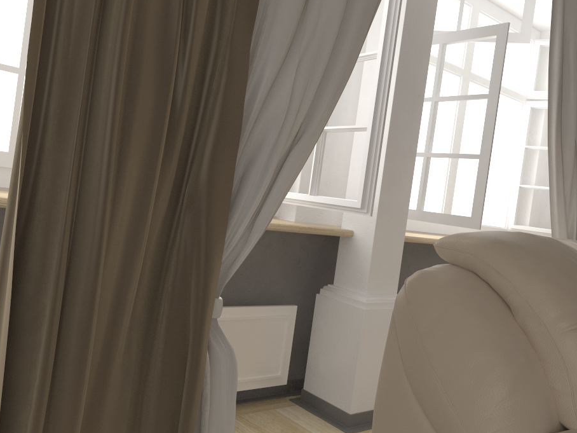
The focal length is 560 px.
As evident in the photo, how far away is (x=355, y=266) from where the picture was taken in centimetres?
243

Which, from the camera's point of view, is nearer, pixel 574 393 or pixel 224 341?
pixel 574 393

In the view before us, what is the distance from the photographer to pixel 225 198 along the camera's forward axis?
1.38m

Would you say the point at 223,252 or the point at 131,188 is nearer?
the point at 131,188

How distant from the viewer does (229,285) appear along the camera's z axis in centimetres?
237

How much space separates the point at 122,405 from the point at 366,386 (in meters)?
1.28

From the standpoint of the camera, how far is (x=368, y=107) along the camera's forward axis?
245cm

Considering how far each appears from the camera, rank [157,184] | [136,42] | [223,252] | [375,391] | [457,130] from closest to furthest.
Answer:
[136,42] → [157,184] → [223,252] → [375,391] → [457,130]

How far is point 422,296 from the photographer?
4.18 ft

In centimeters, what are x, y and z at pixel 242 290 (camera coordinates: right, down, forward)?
(-20, 32, 242)

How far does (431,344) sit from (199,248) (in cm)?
58

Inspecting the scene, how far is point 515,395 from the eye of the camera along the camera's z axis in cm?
109

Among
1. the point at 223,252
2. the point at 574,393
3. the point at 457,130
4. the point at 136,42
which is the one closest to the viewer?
the point at 574,393

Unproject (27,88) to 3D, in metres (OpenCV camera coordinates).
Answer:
(-0.50, -0.24, 1.08)

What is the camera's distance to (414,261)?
3.13m

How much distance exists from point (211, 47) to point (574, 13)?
6.18 feet

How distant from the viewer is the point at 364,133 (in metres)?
2.45

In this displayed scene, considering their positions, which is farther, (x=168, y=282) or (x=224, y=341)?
(x=224, y=341)

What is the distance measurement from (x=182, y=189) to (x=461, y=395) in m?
0.80

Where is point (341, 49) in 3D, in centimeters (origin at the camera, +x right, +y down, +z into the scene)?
(16, -50, 167)

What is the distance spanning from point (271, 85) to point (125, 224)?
57cm

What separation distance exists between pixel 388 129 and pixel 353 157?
0.72 feet

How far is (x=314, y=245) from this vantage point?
2.65 m
